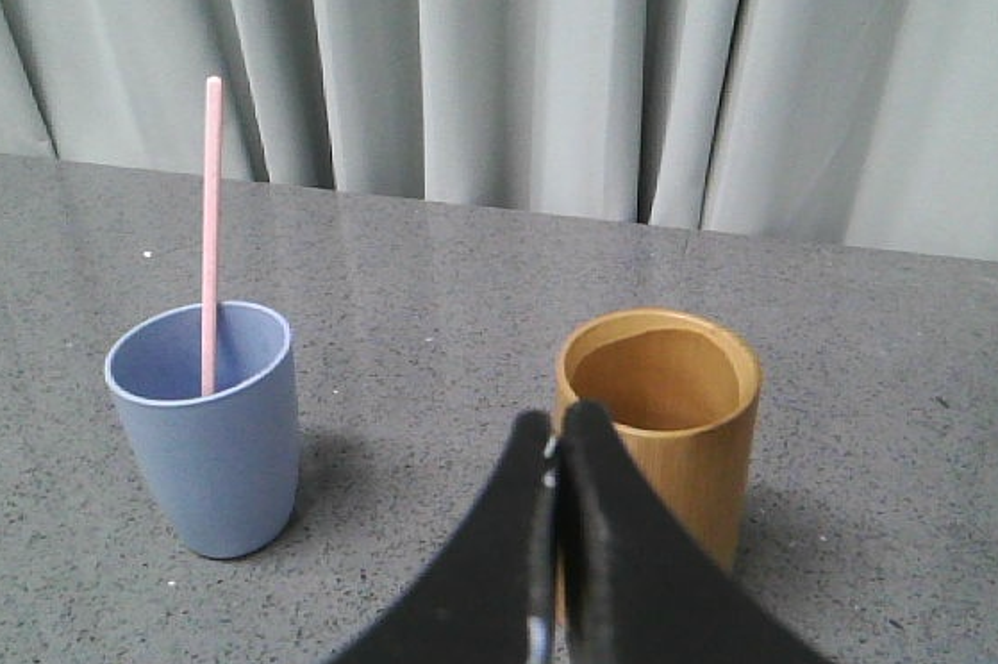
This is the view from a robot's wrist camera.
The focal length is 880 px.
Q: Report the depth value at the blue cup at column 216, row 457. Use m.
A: That's 0.378 m.
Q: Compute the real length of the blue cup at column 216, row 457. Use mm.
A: Around 119 mm long.
